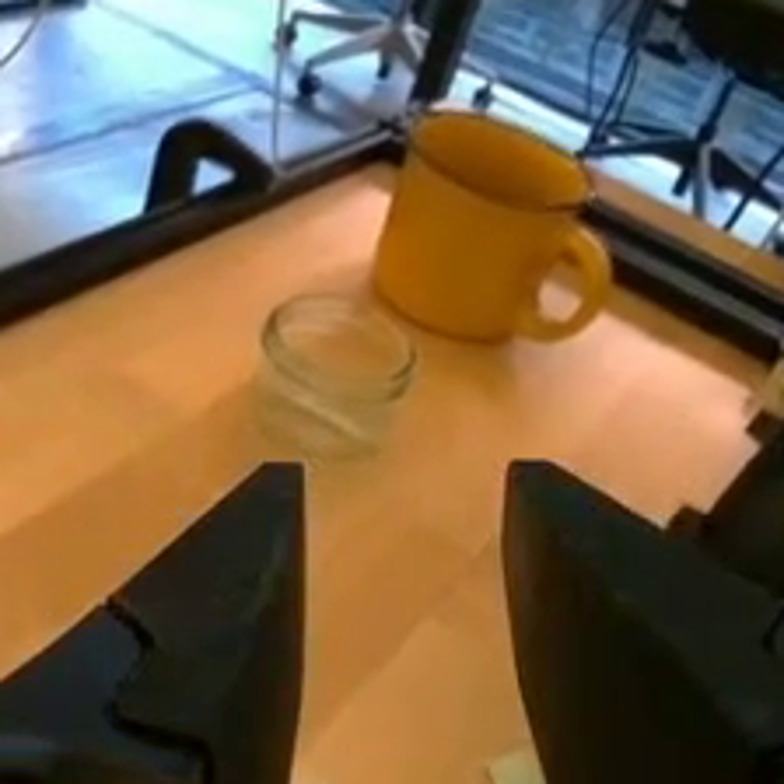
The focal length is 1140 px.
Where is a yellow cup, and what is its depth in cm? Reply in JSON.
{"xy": [481, 232], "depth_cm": 60.4}
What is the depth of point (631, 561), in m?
0.082
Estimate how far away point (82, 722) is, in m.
0.059
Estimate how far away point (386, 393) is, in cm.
51.8
